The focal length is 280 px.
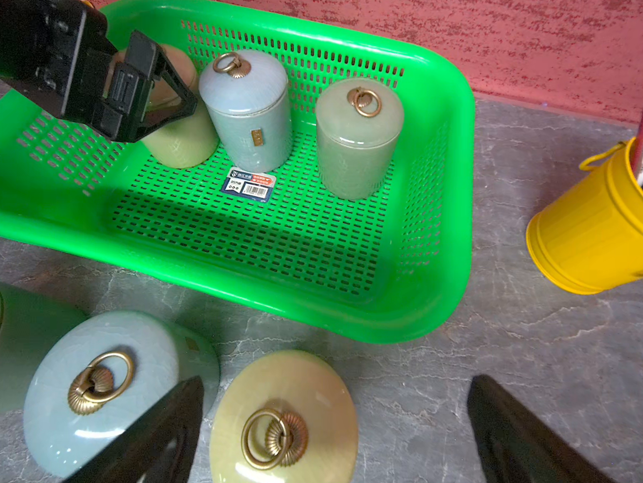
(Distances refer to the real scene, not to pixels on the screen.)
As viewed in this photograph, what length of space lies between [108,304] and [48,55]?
0.613 ft

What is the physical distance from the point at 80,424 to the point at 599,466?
0.36 metres

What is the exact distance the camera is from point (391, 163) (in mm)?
330

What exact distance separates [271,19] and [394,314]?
291 mm

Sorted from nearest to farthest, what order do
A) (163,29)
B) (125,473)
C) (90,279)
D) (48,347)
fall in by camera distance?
(125,473) < (48,347) < (90,279) < (163,29)

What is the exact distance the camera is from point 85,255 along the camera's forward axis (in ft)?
0.59

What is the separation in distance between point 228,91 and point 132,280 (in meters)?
0.19

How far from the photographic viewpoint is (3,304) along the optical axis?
186 mm

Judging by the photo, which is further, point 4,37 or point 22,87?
point 22,87

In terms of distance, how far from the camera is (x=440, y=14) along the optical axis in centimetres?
34.5

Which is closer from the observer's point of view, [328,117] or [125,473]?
[125,473]

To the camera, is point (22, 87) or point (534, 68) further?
point (534, 68)

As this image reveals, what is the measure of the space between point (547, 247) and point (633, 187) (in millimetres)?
90

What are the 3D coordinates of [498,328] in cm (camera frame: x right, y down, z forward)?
(16.9, 7.7, 26.3)

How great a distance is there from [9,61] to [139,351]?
17.1cm

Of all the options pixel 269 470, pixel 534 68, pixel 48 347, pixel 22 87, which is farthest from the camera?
pixel 534 68

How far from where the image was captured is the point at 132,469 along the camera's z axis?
0.07m

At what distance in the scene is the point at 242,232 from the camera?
11.53 inches

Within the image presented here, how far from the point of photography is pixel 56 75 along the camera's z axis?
0.580ft

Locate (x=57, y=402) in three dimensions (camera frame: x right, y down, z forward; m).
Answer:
(-0.138, 0.079, 0.154)

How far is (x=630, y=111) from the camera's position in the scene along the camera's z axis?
38.7 centimetres

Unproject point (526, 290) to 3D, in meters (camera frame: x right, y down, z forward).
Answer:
(0.208, 0.046, 0.277)

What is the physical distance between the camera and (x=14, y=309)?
19.1 cm
